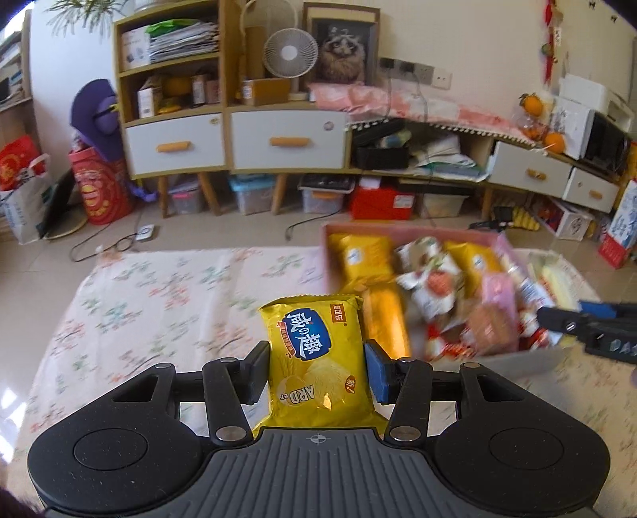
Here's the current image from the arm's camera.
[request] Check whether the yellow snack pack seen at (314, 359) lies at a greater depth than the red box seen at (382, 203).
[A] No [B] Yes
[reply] A
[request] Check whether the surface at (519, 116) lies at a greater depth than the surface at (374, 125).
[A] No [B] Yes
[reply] B
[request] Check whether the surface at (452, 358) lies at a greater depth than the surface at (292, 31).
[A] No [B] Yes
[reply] A
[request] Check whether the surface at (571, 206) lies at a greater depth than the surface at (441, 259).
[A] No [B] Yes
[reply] B
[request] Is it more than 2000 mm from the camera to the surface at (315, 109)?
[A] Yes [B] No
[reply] B
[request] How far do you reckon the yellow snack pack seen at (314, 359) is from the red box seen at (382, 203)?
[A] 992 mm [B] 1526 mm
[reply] A
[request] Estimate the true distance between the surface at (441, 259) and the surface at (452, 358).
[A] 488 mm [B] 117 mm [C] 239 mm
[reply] B
